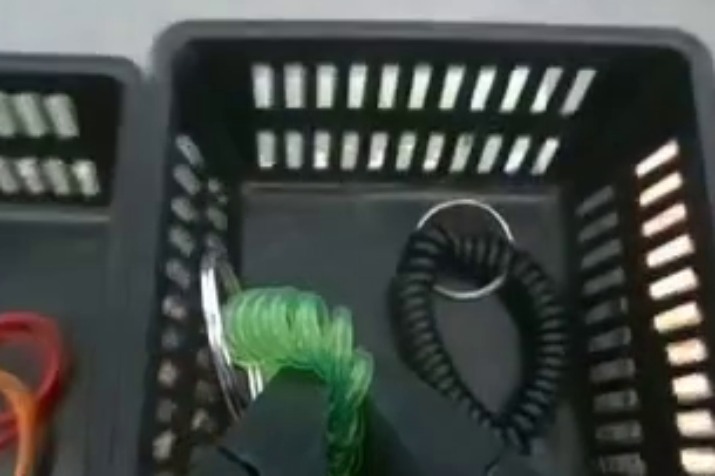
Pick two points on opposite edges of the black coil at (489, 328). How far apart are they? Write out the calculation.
True span ≈ 4.7 cm
Endpoints: (400, 262), (564, 383)
Apparent span = √((564 − 400)² + (383 − 262)²) = 204 px
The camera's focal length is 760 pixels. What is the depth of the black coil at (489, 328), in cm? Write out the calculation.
Distance from the camera = focal length × true span / apparent span = 760 × 4.7 / 204 = 17.5 cm
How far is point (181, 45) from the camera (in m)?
0.153
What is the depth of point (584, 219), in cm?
18.6
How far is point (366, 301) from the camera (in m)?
0.190
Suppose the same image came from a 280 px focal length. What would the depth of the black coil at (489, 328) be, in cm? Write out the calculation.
Distance from the camera = focal length × true span / apparent span = 280 × 4.7 / 204 = 6.5 cm
